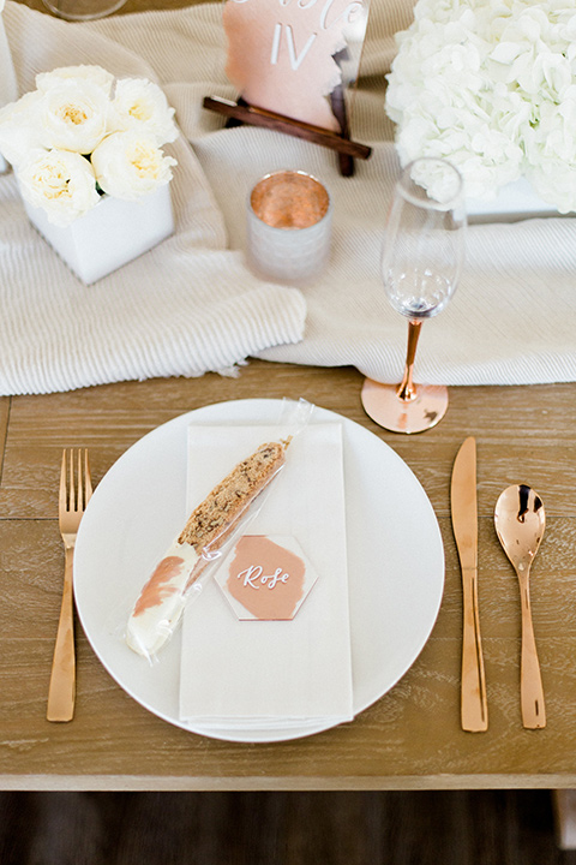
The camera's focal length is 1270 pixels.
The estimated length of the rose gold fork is 7.8 in.
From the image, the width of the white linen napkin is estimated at 4.1 in.
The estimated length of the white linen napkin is 8.4 in.
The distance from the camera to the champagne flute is 39.0 in.
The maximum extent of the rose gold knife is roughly 8.5 in.
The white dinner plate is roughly 10.7 in across.
